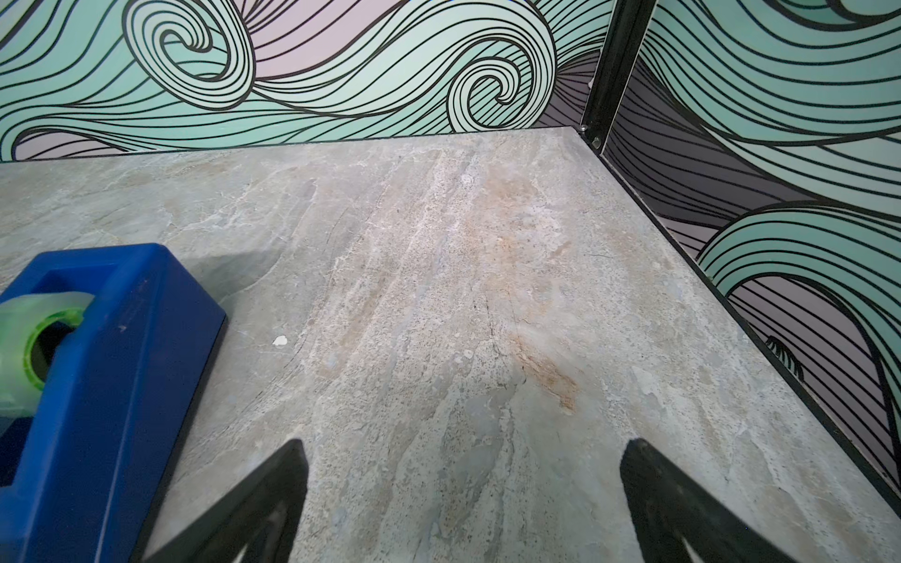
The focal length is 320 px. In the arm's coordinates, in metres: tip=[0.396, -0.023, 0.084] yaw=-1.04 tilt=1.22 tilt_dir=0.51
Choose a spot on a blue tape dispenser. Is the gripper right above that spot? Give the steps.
Blue tape dispenser: at (97, 390)
Going straight down, the gripper lands at: (450, 513)
Gap right in the picture ≈ -0.147 m
Gap up in the picture ≈ 0.027 m
Picture right, in the arm's axes = (cos(yaw), sin(yaw)) = (cos(-1.04), sin(-1.04)) = (0.506, -0.862)
Picture up, in the arm's axes = (-sin(yaw), cos(yaw)) = (0.862, 0.506)
Move = gap right × picture right + gap up × picture up = -0.147 × (0.506, -0.862) + 0.027 × (0.862, 0.506) = (-0.051, 0.140) m
Target = tip + move = (0.396, -0.023) + (-0.051, 0.140) = (0.345, 0.117) m
Length of the move = √((-0.051)² + 0.140²) = 0.149 m
Lined up (within 0.02 m)? 0.149 ≥ 0.02, so no
